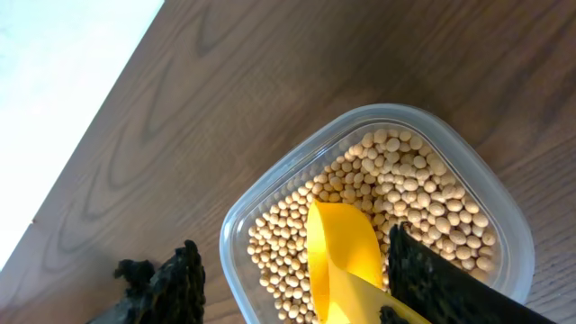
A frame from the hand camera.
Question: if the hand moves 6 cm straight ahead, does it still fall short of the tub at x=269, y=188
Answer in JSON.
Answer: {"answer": true}

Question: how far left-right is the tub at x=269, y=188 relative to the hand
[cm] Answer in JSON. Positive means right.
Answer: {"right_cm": -1.0}

